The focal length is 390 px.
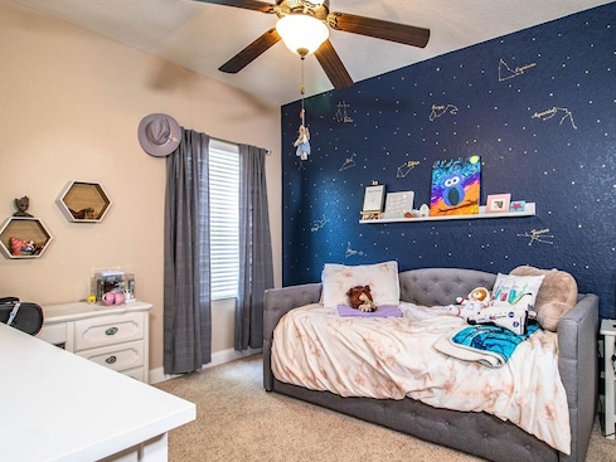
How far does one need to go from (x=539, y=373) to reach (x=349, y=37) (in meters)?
2.56

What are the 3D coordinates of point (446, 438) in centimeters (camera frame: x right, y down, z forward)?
(74, 111, 199)

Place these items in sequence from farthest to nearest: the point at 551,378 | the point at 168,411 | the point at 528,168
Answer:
the point at 528,168 → the point at 551,378 → the point at 168,411

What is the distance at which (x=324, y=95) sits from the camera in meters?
4.06

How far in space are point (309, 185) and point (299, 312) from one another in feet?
5.61

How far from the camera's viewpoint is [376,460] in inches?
76.5

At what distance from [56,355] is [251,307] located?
2.99 metres

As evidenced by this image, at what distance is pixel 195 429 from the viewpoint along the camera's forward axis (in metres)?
2.34

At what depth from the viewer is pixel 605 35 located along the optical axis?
2432 millimetres

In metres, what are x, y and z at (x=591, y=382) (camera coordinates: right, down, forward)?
(1.52, 0.81, 1.92)

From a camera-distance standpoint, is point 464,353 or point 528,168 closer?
point 464,353

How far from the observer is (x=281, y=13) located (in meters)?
2.00

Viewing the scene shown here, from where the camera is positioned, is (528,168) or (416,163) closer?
(528,168)

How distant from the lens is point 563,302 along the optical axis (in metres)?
2.10

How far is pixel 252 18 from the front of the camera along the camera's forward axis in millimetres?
2770

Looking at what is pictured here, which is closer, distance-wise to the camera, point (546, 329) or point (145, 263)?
point (546, 329)

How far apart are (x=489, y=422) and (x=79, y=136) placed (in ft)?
10.5

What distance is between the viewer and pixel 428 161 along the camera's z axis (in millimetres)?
3270

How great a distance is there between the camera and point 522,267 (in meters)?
2.59

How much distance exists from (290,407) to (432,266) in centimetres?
159

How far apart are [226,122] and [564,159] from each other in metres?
2.92

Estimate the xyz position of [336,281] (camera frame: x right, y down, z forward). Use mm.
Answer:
(250, 422, 3220)

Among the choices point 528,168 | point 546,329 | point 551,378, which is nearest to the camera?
point 551,378
